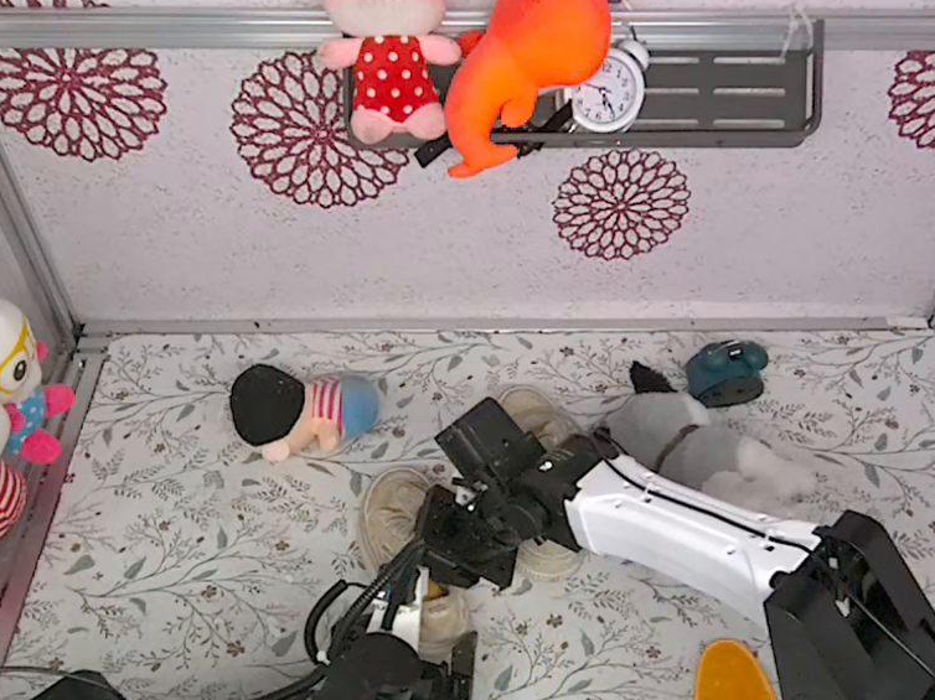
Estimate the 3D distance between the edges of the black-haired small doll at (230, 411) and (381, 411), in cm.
17.3
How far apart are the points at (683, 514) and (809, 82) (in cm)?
56.1
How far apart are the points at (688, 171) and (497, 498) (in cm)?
54.7
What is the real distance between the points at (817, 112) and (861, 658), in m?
0.613
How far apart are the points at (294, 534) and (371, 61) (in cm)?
50.8
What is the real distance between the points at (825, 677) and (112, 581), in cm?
75.2
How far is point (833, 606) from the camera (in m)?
0.526
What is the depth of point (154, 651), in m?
0.949
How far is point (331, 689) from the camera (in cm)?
68.7
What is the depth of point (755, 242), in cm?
119.2
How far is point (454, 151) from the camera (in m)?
0.901
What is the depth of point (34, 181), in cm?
110.3
